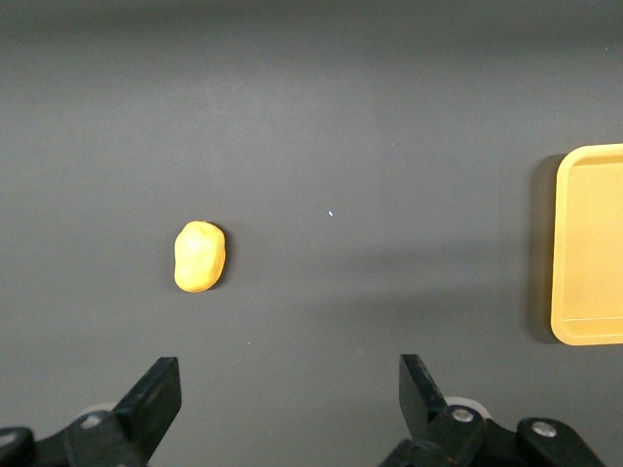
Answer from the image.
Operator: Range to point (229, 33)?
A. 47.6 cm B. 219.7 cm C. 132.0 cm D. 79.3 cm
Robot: A.
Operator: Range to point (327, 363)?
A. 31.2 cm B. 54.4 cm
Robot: B.
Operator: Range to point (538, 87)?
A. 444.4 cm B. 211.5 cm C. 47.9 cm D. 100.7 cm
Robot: C.
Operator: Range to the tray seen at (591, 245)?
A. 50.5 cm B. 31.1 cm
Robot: A.
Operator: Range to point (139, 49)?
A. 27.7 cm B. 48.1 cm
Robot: B.
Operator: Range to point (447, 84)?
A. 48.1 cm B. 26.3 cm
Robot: A.
